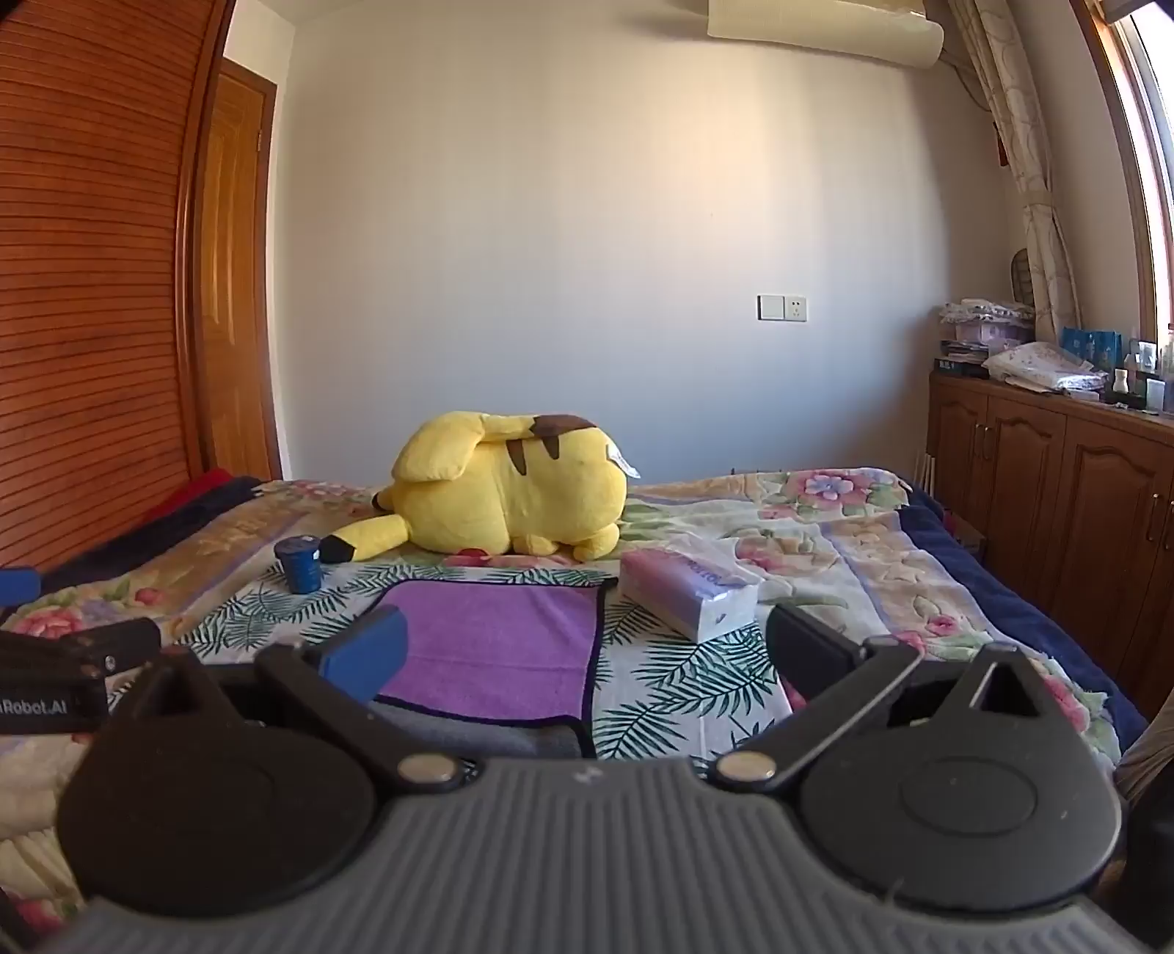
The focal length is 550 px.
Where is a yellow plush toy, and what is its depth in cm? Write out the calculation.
Location: (475, 481)
Edge pixels: (478, 413), (480, 549)
Span in pixels = sqrt((480 - 478)**2 + (549 - 413)**2) = 136 px
Actual span ~ 21.0 cm
Distance from the camera = focal length * actual span / span in pixels = 550 * 21.0 / 136 = 84.9 cm
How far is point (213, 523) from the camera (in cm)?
81.5
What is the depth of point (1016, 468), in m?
1.134
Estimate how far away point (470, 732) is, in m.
0.382
